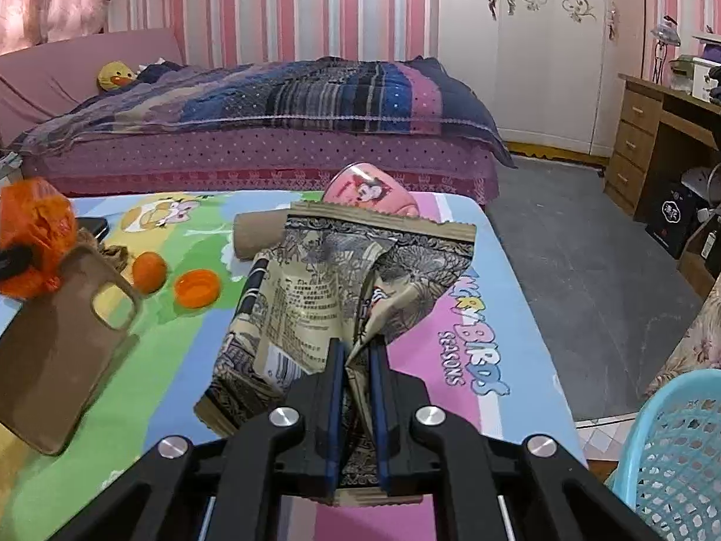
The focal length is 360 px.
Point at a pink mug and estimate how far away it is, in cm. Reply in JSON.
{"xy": [360, 185], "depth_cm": 30.4}
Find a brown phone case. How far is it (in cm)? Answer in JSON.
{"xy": [59, 371], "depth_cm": 18.4}
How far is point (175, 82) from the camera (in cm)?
198.1
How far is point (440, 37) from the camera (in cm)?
195.5
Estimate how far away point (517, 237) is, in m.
1.35
